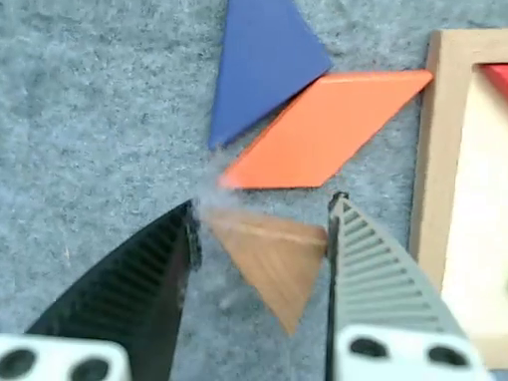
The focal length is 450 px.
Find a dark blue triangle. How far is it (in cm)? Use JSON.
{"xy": [274, 56], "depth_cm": 13.1}
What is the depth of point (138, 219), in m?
0.157
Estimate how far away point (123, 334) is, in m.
0.083
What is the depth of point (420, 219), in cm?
14.6
